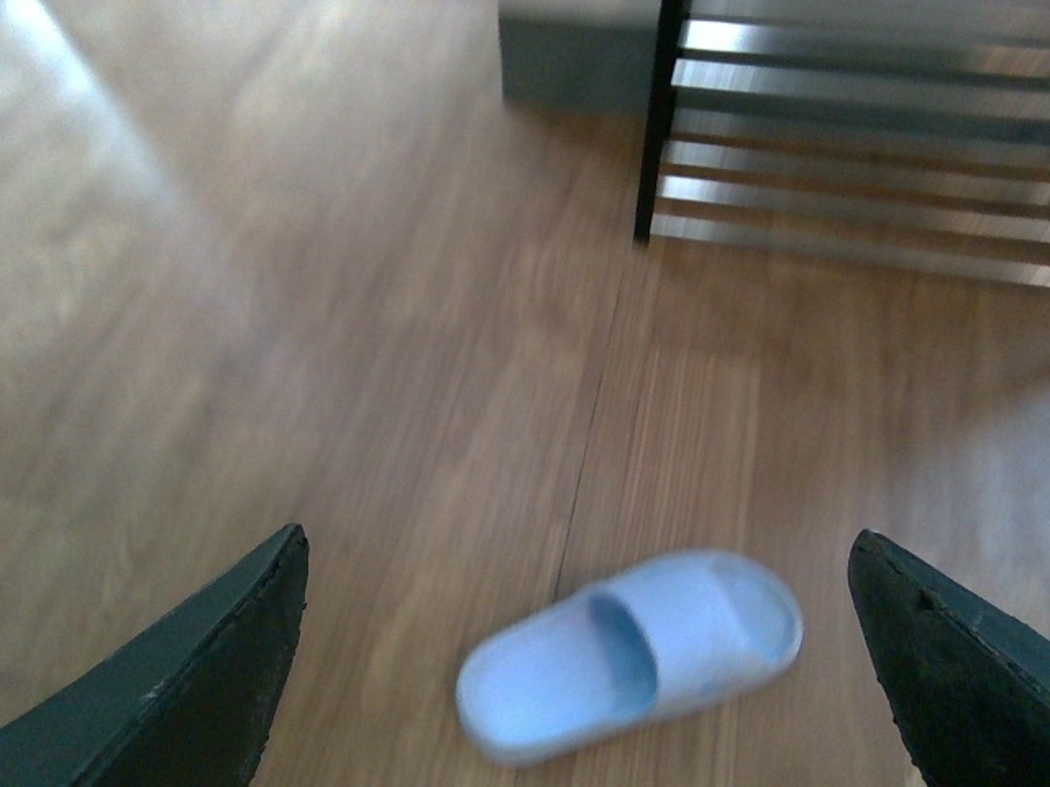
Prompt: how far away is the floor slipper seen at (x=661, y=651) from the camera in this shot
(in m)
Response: 0.410 metres

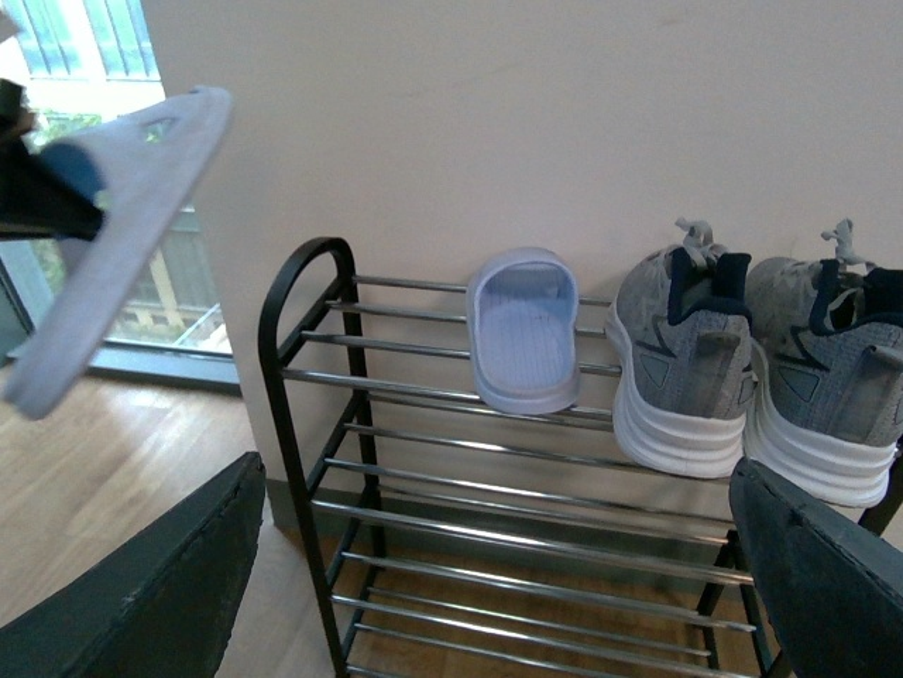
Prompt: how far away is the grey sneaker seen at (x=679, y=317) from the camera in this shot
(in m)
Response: 0.326 metres

